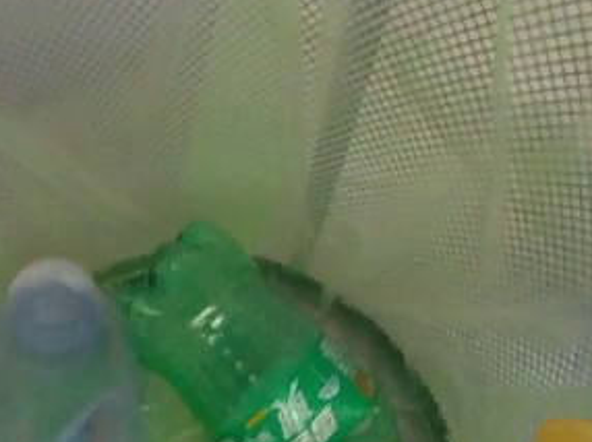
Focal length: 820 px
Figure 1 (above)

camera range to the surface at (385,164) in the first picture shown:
26.0 centimeters
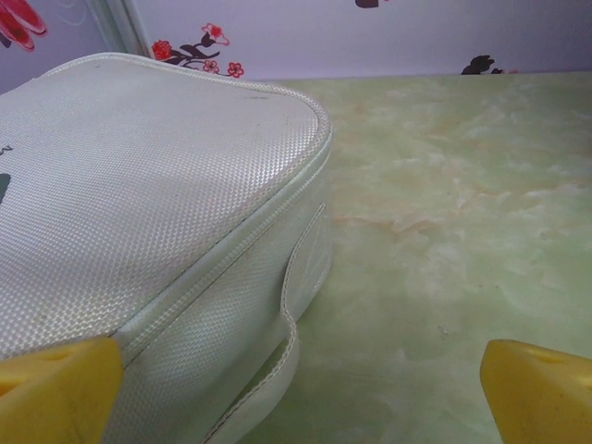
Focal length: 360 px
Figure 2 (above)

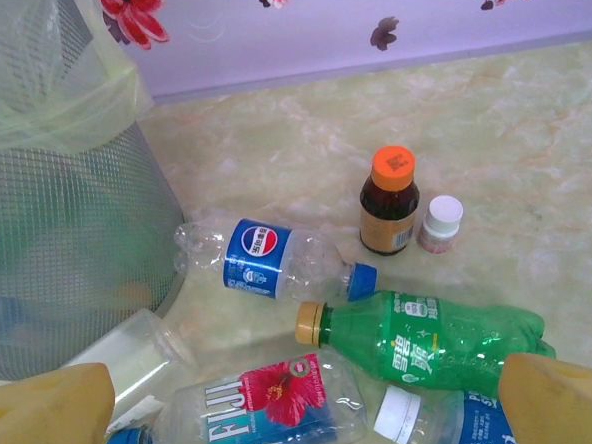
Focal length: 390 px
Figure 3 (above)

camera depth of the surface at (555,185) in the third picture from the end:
21.0 centimeters
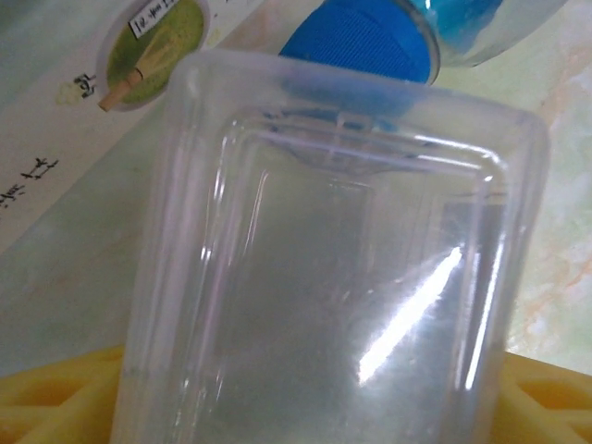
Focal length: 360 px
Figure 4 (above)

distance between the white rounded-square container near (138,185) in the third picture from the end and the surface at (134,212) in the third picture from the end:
1.6 centimeters
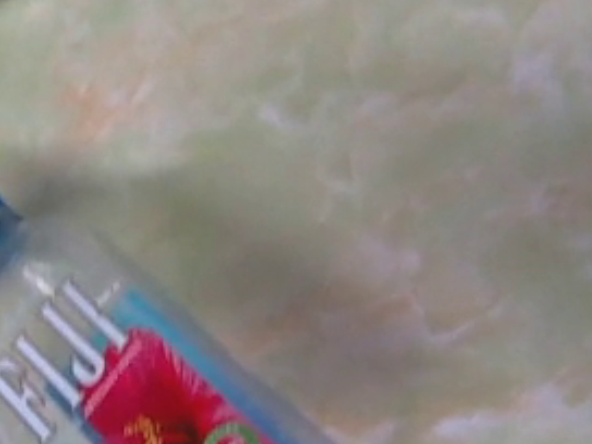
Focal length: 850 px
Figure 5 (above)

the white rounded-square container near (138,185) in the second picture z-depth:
13.8 centimeters
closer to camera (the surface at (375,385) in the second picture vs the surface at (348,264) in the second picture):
The surface at (375,385) in the second picture
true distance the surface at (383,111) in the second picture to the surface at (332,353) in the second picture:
24.0 centimeters
